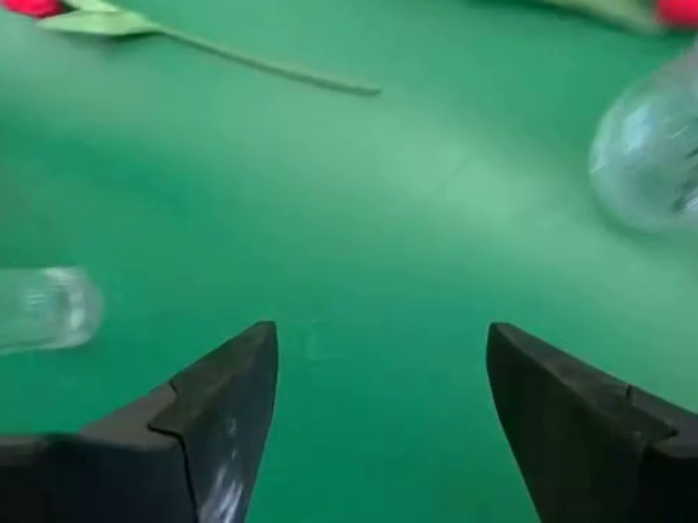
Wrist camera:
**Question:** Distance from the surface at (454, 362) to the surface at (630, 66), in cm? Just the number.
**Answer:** 18.1

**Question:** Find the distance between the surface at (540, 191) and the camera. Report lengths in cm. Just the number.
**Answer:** 25.6

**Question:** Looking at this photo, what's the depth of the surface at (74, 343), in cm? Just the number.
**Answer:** 36.9

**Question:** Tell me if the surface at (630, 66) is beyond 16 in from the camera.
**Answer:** no

